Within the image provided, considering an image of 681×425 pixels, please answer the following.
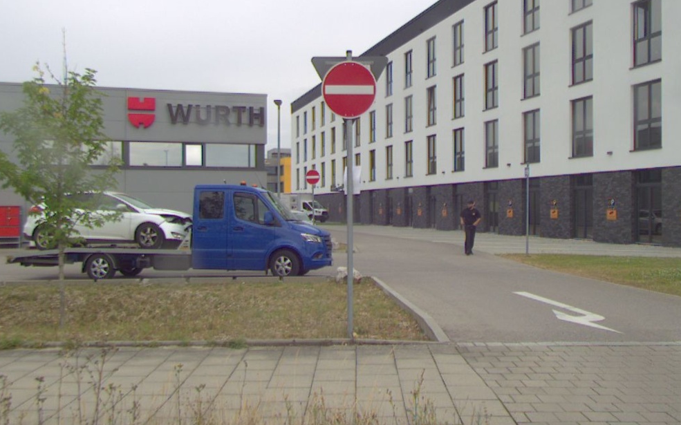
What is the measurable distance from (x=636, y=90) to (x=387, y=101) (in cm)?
2852

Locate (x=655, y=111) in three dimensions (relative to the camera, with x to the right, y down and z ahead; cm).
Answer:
(1212, -374, 2630)

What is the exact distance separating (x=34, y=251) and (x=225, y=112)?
15.3 metres

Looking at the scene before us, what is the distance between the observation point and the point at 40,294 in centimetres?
1471

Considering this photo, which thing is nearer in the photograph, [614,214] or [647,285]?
[647,285]

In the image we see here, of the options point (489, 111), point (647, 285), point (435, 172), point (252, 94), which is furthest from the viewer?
point (435, 172)

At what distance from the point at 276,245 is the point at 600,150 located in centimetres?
1830

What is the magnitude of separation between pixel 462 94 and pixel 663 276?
29.6m

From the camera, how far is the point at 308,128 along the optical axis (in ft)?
262

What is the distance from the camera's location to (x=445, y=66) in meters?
43.7

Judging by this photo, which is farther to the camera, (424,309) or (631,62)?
(631,62)

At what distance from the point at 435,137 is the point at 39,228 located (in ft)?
117

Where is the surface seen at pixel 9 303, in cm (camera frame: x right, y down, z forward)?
(-697, 185, 1455)

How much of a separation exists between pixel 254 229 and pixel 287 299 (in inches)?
208

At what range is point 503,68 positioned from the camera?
3670 cm

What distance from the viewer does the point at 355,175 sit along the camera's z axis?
205 feet

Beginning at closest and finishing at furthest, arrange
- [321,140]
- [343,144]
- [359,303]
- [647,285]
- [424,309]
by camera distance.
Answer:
[424,309] → [359,303] → [647,285] → [343,144] → [321,140]

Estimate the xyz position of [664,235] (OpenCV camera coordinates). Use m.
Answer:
(12.19, 0.86, 25.71)

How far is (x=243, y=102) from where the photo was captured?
31.4 m

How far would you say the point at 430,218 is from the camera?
4676 cm

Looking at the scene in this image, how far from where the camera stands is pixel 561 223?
31.8 metres

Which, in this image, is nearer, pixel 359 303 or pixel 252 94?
pixel 359 303

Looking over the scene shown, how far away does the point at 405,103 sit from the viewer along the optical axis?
50643 millimetres
